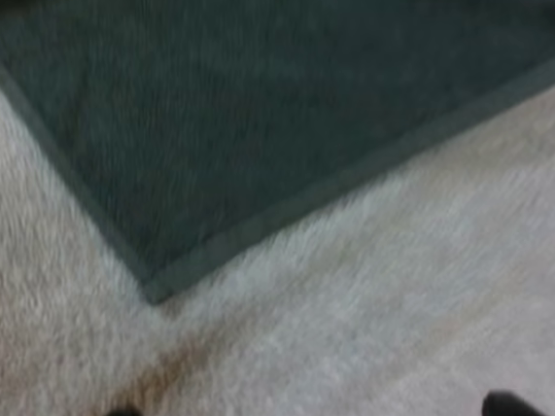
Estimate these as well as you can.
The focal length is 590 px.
[request] From the spot at pixel (149, 396), how far is the spot at pixel (519, 262), in cm? Digits only.
[reply] 19.8
[request] Give the 3D distance separating the spot at pixel (62, 198) and the spot at pixel (382, 57). [cm] Digits only.
[reply] 17.3
[request] Next, the distance between the spot at pixel (433, 186) and the spot at pixel (466, 152). [cm] Digits only.
[reply] 2.8
[request] If you measured from the camera, how much farther would the spot at pixel (433, 186) be than the spot at pixel (149, 396), in cm? Digits only.
[reply] 5.2
[request] Please tell me the depth of the spot at pixel (74, 256) as seen from the camera. [cm] Digits only.
[reply] 25.7
